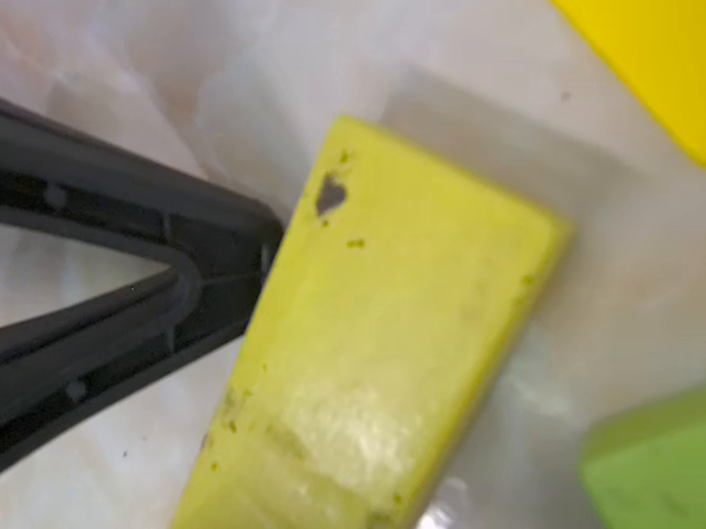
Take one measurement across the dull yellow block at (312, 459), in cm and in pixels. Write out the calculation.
Physical size: about 2.9 cm
Edge pixels: (218, 407), (418, 517)
Size in pixels = sqrt((418 - 218)^2 + (517 - 407)^2) = 228 px
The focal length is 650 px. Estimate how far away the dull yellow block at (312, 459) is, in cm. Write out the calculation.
Distance from the camera = focal length * physical size / size in pixels = 650 * 2.9 / 228 = 8.3 cm
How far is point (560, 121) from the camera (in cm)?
7.6
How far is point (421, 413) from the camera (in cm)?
7.3
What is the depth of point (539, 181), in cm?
7.8
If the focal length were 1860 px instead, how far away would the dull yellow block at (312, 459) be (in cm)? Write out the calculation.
Distance from the camera = focal length * physical size / size in pixels = 1860 * 2.9 / 228 = 23.7 cm
